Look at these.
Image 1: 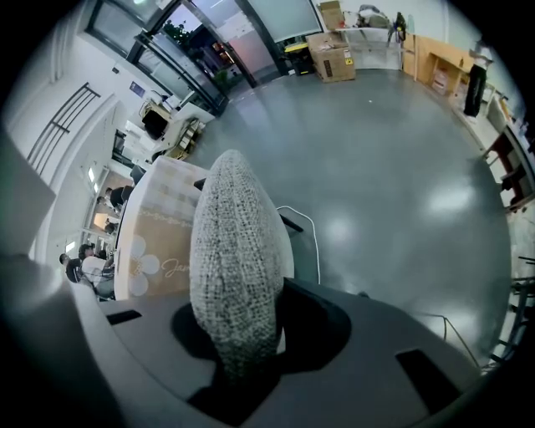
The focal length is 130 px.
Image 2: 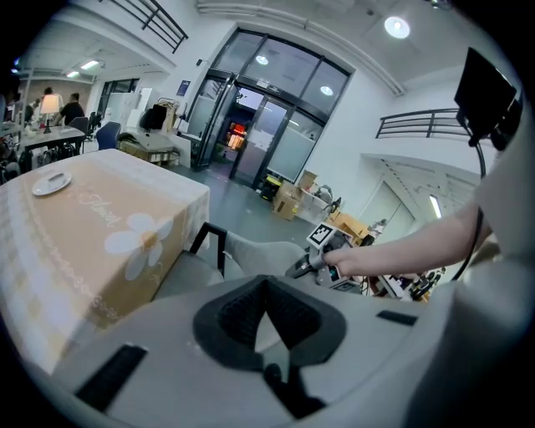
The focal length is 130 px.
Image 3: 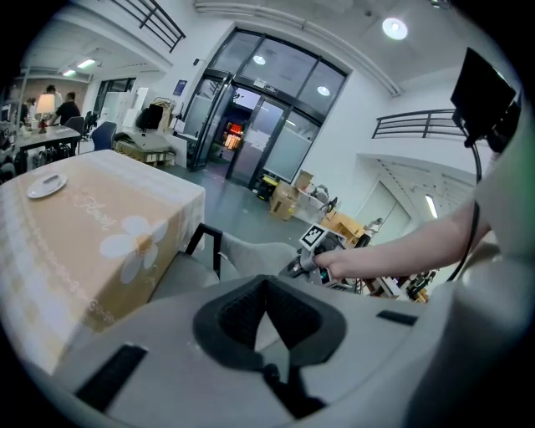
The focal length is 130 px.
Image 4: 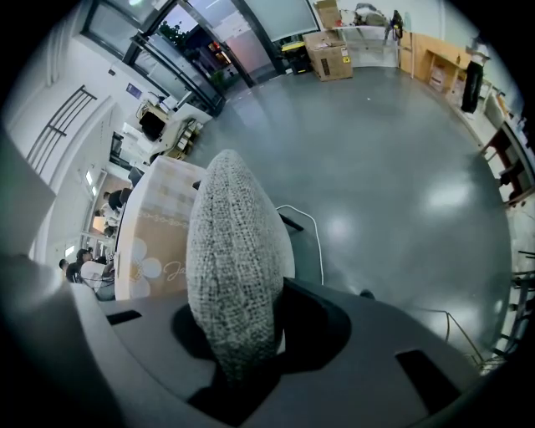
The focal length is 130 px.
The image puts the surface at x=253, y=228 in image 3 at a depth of 1944 mm.
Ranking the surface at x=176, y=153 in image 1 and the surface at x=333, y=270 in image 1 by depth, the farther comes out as the surface at x=176, y=153 in image 1.
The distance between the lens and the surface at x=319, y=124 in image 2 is 2784 mm.
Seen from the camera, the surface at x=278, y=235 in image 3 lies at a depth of 2124 mm.
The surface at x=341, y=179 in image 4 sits 793 mm from the camera.
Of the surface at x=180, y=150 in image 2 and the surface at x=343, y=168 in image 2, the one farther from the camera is the surface at x=343, y=168 in image 2.
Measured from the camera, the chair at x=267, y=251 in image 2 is 437 mm away.
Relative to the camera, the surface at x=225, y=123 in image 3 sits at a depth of 3372 mm.
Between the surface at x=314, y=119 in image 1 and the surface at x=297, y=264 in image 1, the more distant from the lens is the surface at x=314, y=119 in image 1.
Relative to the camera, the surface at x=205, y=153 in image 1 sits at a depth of 1897 mm.
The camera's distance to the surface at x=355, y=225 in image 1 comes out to 682 mm.
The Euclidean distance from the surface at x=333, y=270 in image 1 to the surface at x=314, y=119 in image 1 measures 1402 mm.
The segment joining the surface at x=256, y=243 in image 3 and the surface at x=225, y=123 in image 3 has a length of 3827 mm.
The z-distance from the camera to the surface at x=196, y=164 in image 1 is 1932 mm.
